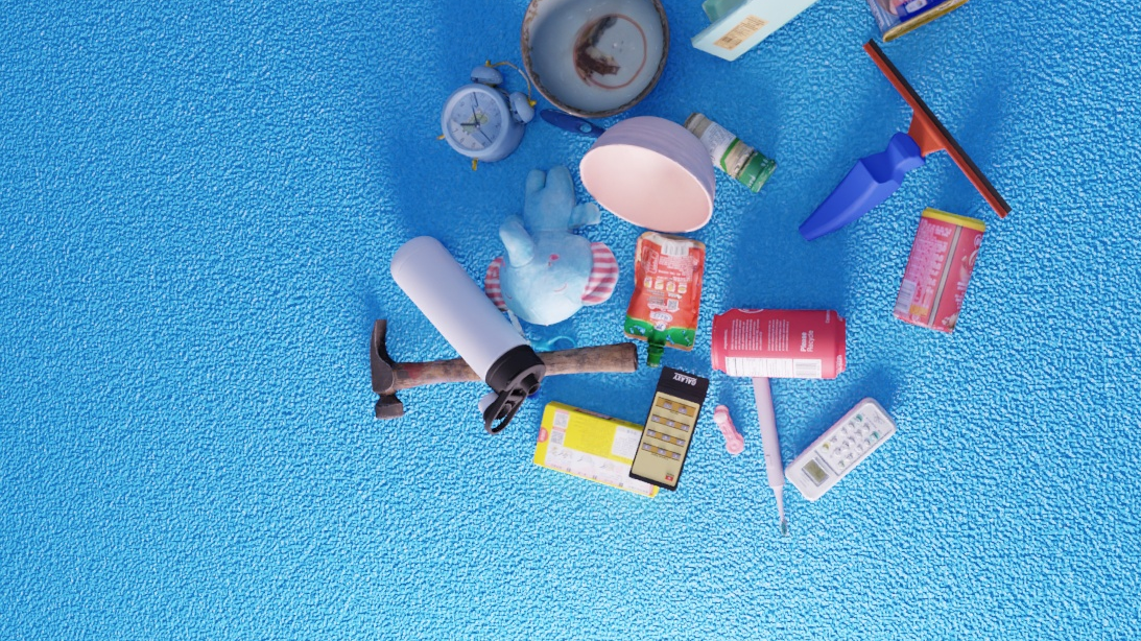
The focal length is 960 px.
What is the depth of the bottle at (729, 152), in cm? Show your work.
Opposite edges: (683, 123), (767, 179)
Real size ≈ 11.1 cm
Size in pixels = √((767 - 683)² + (179 - 123)²) = 101 px
Distance from the camera = focal length × real size / size in pixels = 960 × 11.1 / 101 = 105.5 cm
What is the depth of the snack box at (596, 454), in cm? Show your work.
Opposite edges: (534, 454), (659, 488)
Real size ≈ 15.1 cm
Size in pixels = √((659 - 534)² + (488 - 454)²) = 130 px
Distance from the camera = focal length × real size / size in pixels = 960 × 15.1 / 130 = 111.5 cm
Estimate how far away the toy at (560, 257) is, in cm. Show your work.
Opposite edges: (552, 167), (551, 325)
Real size ≈ 17.6 cm
Size in pixels = √((552 - 551)² + (325 - 167)²) = 158 px
Distance from the camera = focal length × real size / size in pixels = 960 × 17.6 / 158 = 106.9 cm
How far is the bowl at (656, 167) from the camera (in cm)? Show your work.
Opposite edges: (579, 174), (714, 174)
Real size ≈ 14.5 cm
Size in pixels = 714 - 579 = 135 px
Distance from the camera = focal length × real size / size in pixels = 960 × 14.5 / 135 = 103.1 cm
